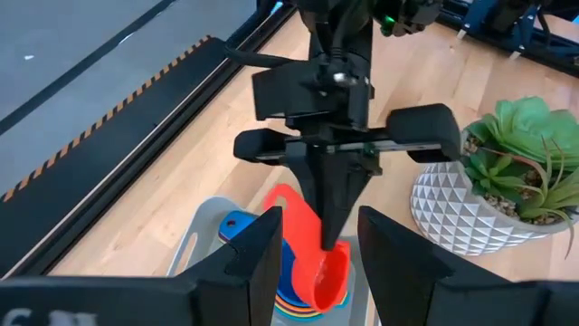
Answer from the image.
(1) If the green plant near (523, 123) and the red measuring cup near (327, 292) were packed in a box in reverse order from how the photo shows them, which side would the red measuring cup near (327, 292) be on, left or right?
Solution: right
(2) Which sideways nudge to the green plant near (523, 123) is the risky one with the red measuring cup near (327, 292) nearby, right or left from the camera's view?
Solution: left
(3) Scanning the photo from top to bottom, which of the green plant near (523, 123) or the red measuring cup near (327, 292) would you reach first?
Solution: the green plant
